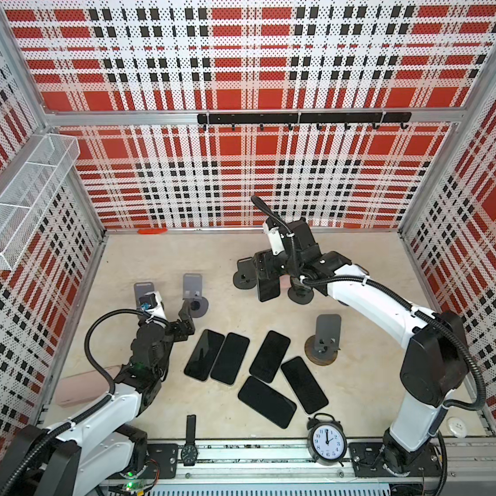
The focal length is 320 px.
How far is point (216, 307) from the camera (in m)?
1.024
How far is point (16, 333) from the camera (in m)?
0.817
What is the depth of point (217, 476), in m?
0.742
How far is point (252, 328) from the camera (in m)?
0.975
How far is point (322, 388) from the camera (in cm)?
85.6
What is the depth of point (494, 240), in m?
0.842
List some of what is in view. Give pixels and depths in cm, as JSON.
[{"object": "white round puck", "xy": [455, 425], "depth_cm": 79.3}, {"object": "wooden base phone stand", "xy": [322, 348], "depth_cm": 87.1}, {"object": "black alarm clock", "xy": [326, 440], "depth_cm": 75.6}, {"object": "black wristwatch", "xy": [189, 451], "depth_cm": 76.0}, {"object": "black hook rail", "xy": [232, 119], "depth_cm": 90.4}]
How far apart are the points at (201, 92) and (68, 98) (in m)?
0.369
